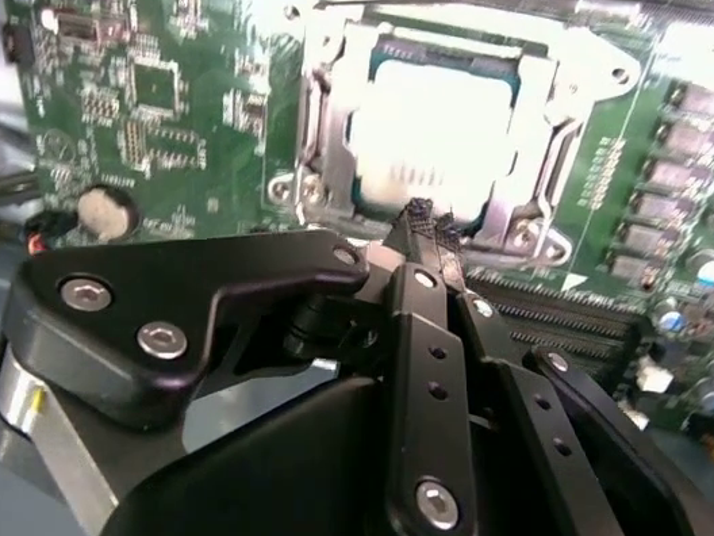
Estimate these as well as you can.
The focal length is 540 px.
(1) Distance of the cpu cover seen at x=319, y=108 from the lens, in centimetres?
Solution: 16.3 cm.
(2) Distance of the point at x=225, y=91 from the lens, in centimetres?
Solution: 17.3 cm.
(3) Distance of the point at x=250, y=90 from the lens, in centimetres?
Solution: 17.1 cm.
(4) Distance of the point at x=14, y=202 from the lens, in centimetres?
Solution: 22.6 cm.
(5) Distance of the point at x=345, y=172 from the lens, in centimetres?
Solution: 16.9 cm.
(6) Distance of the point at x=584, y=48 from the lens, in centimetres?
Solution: 14.2 cm.
